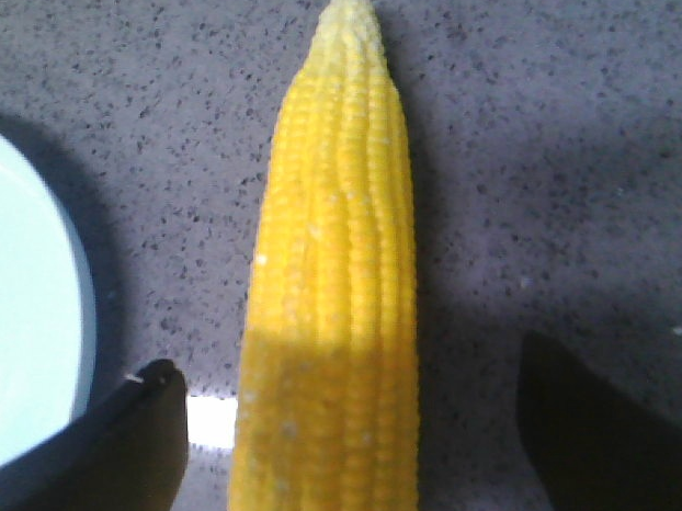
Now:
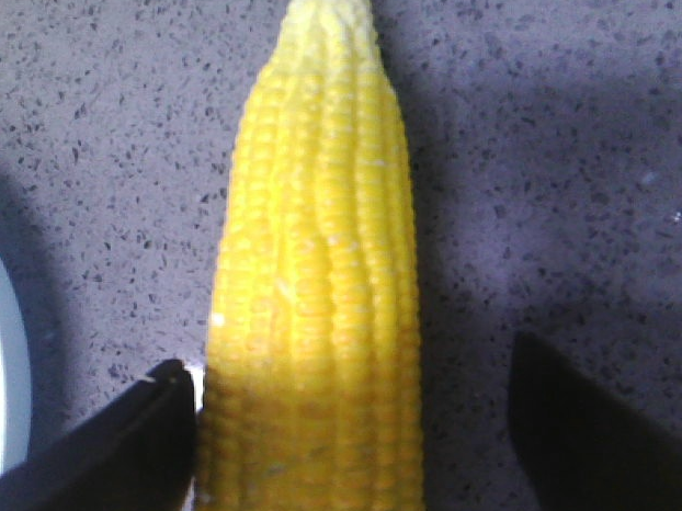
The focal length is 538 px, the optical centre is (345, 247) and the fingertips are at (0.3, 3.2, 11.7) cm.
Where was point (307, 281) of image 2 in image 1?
[331, 225]
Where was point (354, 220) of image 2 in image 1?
[366, 182]
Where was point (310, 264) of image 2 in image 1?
[333, 213]
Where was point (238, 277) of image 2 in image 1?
[278, 225]
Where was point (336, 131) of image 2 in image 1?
[353, 115]
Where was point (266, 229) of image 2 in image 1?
[300, 188]
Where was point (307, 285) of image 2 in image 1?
[331, 228]
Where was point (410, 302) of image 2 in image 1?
[408, 252]
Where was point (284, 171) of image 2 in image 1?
[314, 145]
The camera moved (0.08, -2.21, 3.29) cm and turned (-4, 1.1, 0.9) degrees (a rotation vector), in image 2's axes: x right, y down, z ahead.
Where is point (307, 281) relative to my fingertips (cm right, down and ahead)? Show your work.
Same point in image 1: (331, 225)
Lens distortion: small
Without the rotation = (331, 225) rotated by (4, -1.1, -0.9) degrees = (320, 187)
Parallax in y = 187 - 281 = -94 px
Pixels from centre = 187 - 247 = -60 px
Depth = (focal length · move down - pixels from centre · move ahead) / parallax = (538 · (-2.21) - (-60) · 3.29) / (-94) = (-1188.98 - (-197.4)) / (-94) = -991.58 / (-94) = 10.5 cm
Right of the camera = (x - centre x) · depth / focal length = (307 - 345) · 10.5 / 538 = -0.7 cm
Down from the camera = (y - centre y) · depth / focal length = (281 - 247) · 10.5 / 538 = 0.7 cm
From the fingertips = (right, down, depth) - fingertips = (-0.7, 0.7, 10.5) - (0.3, 3.2, 11.7) = (-1.0, -2.5, -1.2) cm
Between the fingers? no
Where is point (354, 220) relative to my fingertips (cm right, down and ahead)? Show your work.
Same point in image 1: (366, 182)
Lens distortion: small
Without the rotation = (366, 182) rotated by (4, -1.1, -0.9) degrees = (355, 143)
Parallax in y = 143 - 220 = -77 px
Pixels from centre = 143 - 247 = -104 px
Depth = (focal length · move down - pixels from centre · move ahead) / parallax = (538 · (-2.21) - (-104) · 3.29) / (-77) = (-1188.98 - (-342.16)) / (-77) = -846.82 / (-77) = 11.0 cm
Right of the camera = (x - centre x) · depth / focal length = (354 - 345) · 11.0 / 538 = 0.2 cm
Down from the camera = (y - centre y) · depth / focal length = (220 - 247) · 11.0 / 538 = -0.6 cm
From the fingertips = (right, down, depth) - fingertips = (0.2, -0.6, 11.0) - (0.3, 3.2, 11.7) = (-0.1, -3.8, -0.7) cm
Between the fingers? no
